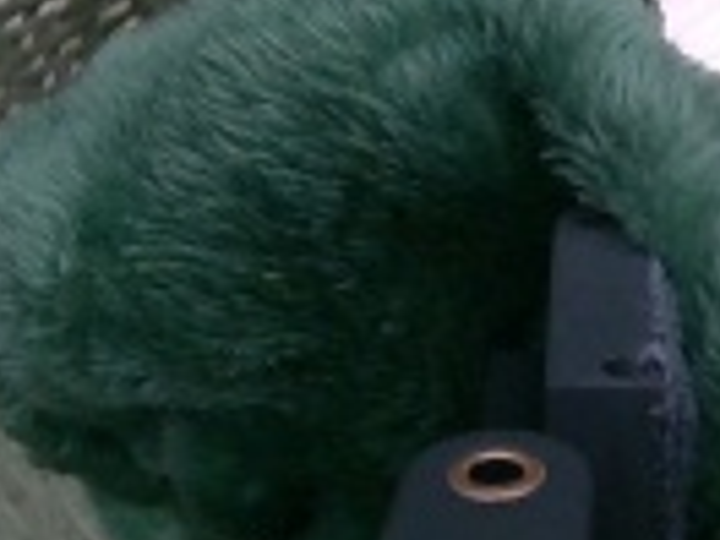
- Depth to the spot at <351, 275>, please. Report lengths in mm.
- It's roughly 122 mm from the lens.
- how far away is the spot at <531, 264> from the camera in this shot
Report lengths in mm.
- I'd estimate 118 mm.
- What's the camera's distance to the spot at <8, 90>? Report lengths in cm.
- Somewhere near 38.0 cm.
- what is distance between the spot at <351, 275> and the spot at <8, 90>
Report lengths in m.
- It's about 0.283 m.
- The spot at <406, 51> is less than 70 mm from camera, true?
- no
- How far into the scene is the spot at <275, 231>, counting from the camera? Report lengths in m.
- That's 0.120 m.
